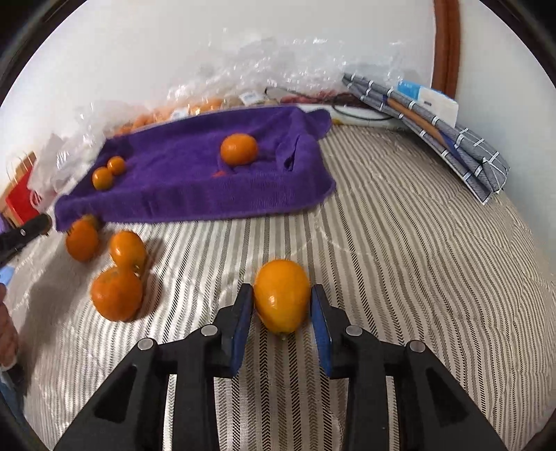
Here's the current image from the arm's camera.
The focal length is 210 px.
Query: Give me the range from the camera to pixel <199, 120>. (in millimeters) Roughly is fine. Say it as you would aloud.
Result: Two hundred ninety-six millimetres.
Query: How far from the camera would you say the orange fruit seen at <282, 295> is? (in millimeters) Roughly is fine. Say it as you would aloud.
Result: One hundred two millimetres.
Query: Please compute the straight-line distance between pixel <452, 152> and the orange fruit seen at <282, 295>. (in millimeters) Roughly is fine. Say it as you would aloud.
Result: Two hundred seventy-five millimetres.
